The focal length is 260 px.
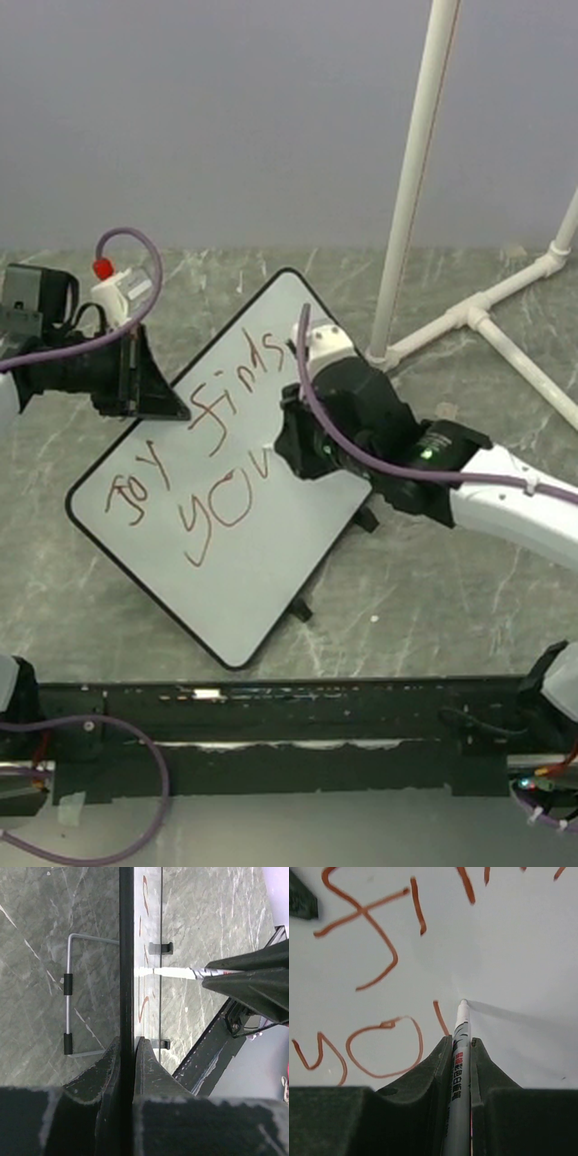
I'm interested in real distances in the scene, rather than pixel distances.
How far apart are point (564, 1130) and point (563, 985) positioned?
0.169 m

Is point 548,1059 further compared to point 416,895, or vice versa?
point 548,1059

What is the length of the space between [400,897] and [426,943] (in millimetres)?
32

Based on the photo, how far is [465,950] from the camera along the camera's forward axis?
0.175m

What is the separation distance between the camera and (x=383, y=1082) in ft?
0.768

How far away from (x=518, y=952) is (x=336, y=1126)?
0.534ft

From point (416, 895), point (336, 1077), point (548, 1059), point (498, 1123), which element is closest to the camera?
point (498, 1123)

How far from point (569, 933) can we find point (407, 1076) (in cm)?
14.0

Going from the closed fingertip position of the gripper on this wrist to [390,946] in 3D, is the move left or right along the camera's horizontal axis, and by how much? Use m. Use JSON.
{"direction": "left", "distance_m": 0.045}

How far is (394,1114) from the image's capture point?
46 millimetres

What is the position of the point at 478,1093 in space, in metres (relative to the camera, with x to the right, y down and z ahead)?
(0.013, 0.023, 0.073)

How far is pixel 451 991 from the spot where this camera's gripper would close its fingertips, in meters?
0.052

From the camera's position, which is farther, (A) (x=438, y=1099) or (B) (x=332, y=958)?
(B) (x=332, y=958)

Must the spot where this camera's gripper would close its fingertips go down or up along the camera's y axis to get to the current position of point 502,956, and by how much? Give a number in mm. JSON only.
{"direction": "up", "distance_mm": 56}

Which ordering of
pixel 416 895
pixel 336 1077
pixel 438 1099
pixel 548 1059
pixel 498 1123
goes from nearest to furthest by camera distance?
pixel 498 1123, pixel 438 1099, pixel 416 895, pixel 548 1059, pixel 336 1077

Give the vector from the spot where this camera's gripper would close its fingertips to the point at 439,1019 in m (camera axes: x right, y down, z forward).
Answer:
(-0.012, -0.012, 0.052)

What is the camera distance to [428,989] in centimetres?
19.1

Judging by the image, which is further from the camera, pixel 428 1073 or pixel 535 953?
pixel 535 953

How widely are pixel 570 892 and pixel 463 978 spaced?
0.288 feet

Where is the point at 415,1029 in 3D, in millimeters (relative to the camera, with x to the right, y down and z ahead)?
(-13, 14, 207)

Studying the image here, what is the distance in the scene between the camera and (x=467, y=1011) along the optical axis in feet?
0.575

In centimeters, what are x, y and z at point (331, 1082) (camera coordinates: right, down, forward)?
(-8.7, 6.2, 24.1)

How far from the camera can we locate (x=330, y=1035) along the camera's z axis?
0.712 ft

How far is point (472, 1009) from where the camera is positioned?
0.634 ft

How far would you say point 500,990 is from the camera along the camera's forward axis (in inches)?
7.23

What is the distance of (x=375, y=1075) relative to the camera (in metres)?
0.232

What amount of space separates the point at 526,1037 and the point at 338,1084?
0.166 meters
